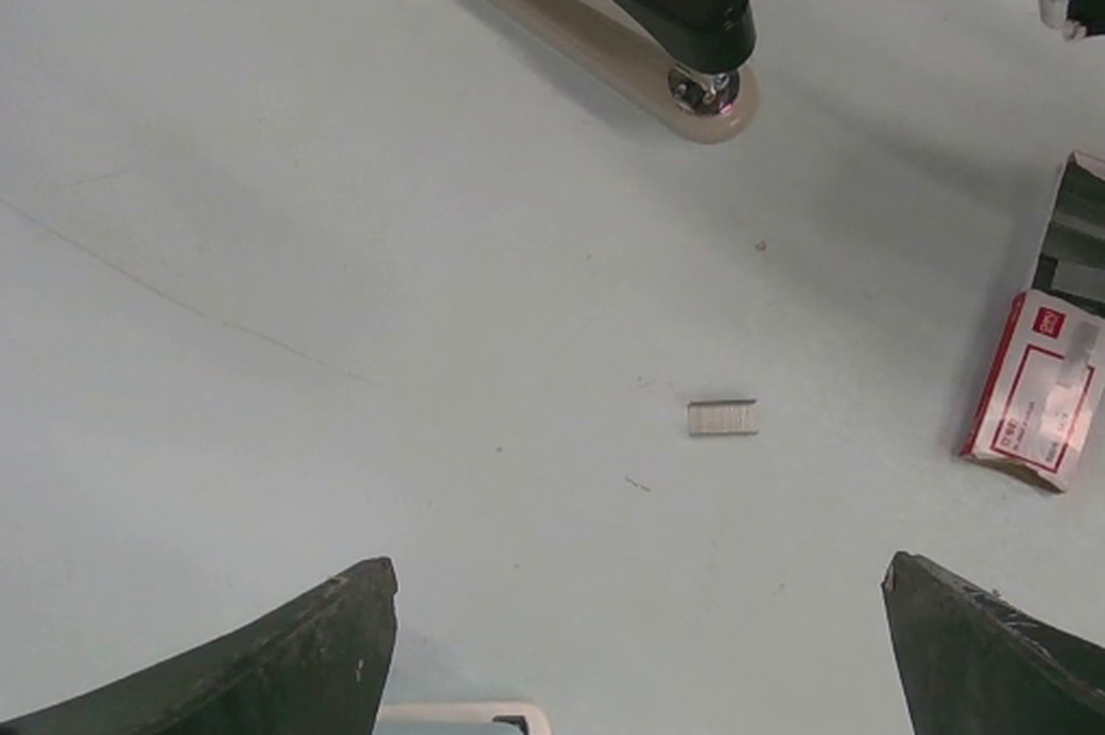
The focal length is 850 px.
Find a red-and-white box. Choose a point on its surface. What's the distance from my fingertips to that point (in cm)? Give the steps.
Where the fingertips would meet: pixel (636, 560), depth ≈ 14.9 cm
Red-and-white box: pixel (1056, 355), depth ≈ 31.6 cm
Forward = object depth - fingertip depth = 31.6 - 14.9 = 16.7 cm
Right of the fingertips ≈ 15.6 cm
Down from the fingertips ≈ -5.7 cm
Distance = √(forward² + right² + down²) = √(16.7² + 15.6² + (-5.7)²) = 23.6 cm
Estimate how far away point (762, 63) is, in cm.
33.7
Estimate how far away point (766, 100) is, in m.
0.34
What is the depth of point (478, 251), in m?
0.33
